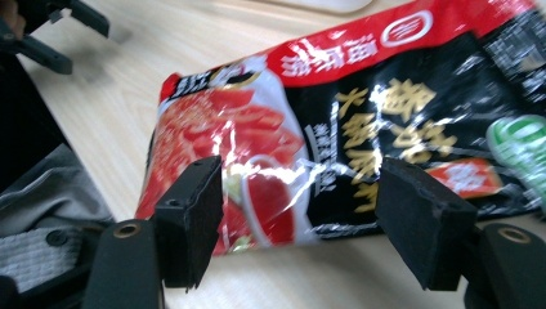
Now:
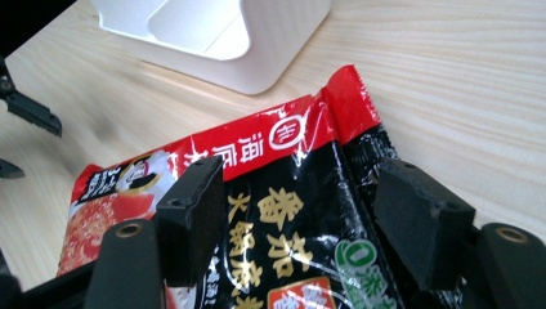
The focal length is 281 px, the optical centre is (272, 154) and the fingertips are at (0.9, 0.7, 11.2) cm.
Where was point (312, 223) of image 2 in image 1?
[449, 110]
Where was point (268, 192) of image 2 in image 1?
[389, 85]
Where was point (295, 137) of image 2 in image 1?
[418, 31]
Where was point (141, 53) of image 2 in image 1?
out of view
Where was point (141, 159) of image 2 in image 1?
[231, 63]
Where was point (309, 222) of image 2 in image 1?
[445, 110]
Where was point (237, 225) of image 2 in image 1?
[353, 118]
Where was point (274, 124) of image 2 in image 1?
[389, 24]
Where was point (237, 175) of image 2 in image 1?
[344, 75]
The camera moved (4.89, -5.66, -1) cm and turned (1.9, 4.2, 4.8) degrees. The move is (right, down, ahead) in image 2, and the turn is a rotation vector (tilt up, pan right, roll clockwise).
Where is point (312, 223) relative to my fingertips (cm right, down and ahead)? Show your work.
Same point in image 1: (449, 110)
Lens distortion: small
Corrected for the turn = (449, 110) rotated by (-1.9, -4.2, -4.8) degrees = (417, 108)
Disparity in y = 108 − 223 = -115 px
Pixels from centre = 108 − 154 = -46 px
Depth = (focal length × move down − pixels from centre × move ahead) ÷ disparity = (281 × (-5.66) − (-46) × (-1)) ÷ (-115) = (-1590.46 − 46) ÷ (-115) = -1636.46 ÷ (-115) = 14.2 cm
Right of the camera = (x − centre x) × depth ÷ focal length = (312 − 272) × 14.2 ÷ 281 = 2.0 cm
Down from the camera = (y − centre y) × depth ÷ focal length = (223 − 154) × 14.2 ÷ 281 = 3.5 cm
From the fingertips = (right, down, depth) − fingertips = (2.0, 3.5, 14.2) − (0.9, 0.7, 11.2) = (1.1, 2.8, 3.0) cm
Is that point where the fingertips would close? no
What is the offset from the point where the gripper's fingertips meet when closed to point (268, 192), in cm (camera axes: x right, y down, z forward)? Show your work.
Same point in image 1: (389, 85)
Lens distortion: small
Corrected for the turn = (389, 85) rotated by (-1.9, -4.2, -4.8) degrees = (359, 88)
Disparity in y = 88 − 192 = -104 px
Pixels from centre = 88 − 154 = -66 px
Depth = (focal length × move down − pixels from centre × move ahead) ÷ disparity = (281 × (-5.66) − (-66) × (-1)) ÷ (-104) = (-1590.46 − 66) ÷ (-104) = -1656.46 ÷ (-104) = 15.9 cm
Right of the camera = (x − centre x) × depth ÷ focal length = (268 − 272) × 15.9 ÷ 281 = -0.2 cm
Down from the camera = (y − centre y) × depth ÷ focal length = (192 − 154) × 15.9 ÷ 281 = 2.2 cm
From the fingertips = (right, down, depth) − fingertips = (-0.2, 2.2, 15.9) − (0.9, 0.7, 11.2) = (-1.1, 1.5, 4.7) cm
Is that point where the fingertips would close? no
